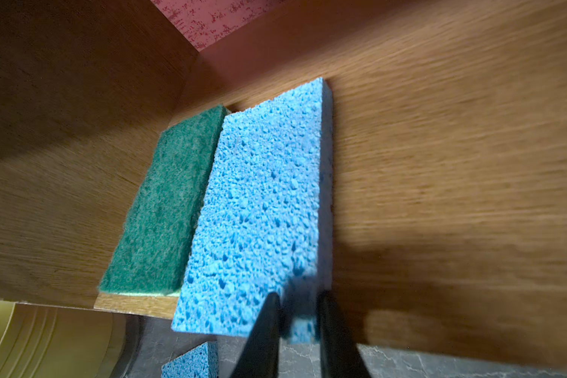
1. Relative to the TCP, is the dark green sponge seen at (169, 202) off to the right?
no
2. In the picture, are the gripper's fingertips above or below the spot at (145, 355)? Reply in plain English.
The gripper's fingertips appear above the spot at (145, 355) in the picture.
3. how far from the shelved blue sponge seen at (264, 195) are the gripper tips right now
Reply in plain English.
Measured at the fingertips, my distance to the shelved blue sponge seen at (264, 195) is 1.9 inches.
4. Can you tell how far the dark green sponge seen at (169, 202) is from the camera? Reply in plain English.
The dark green sponge seen at (169, 202) lies at roughly 6.1 inches from the camera.
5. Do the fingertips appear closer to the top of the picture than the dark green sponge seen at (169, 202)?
No.
